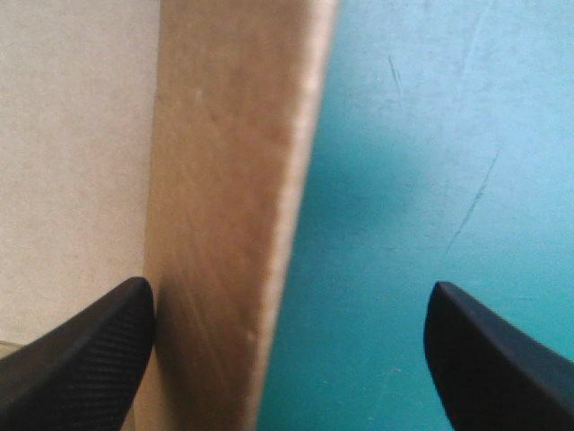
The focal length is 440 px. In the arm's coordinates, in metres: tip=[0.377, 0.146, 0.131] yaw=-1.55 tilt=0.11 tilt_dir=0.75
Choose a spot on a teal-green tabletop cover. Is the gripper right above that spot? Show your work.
Teal-green tabletop cover: pixel (441, 177)
Going straight down, the gripper lands at: (298, 243)
Offset right in the image ~ 0.051 m
Offset up in the image ~ 0.028 m
Image right, in the arm's axes = (cos(yaw), sin(yaw)) = (cos(-1.55), sin(-1.55)) = (0.021, -1.000)
Image up, in the arm's axes = (-sin(yaw), cos(yaw)) = (1.000, 0.021)
Move = offset right * image right + offset up * image up = 0.051 * (0.021, -1.000) + 0.028 * (1.000, 0.021) = (0.029, -0.050) m
Target = tip + move = (0.377, 0.146) + (0.029, -0.050) = (0.406, 0.096) m
Distance to move = sqrt(0.029**2 + (-0.050)**2) = 0.058 m
Lined up (within 0.02 m)? 0.058 >= 0.02, so no
